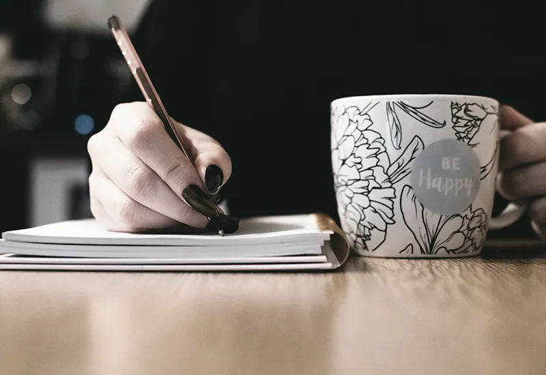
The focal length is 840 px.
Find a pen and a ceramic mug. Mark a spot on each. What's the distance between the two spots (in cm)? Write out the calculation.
Pen: pixel (149, 89), depth ≈ 45.6 cm
Ceramic mug: pixel (418, 174), depth ≈ 45.5 cm
Difference across the image ≈ 15.2 cm
Depth difference = 45.6 - 45.5 = 0.1 cm
Total distance = sqrt(difference across the image^2 + depth difference^2) = sqrt(15.2^2 + 0.1^2) = 15.2 cm
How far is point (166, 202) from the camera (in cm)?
46.0
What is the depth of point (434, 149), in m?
0.45
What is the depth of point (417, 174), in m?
0.46
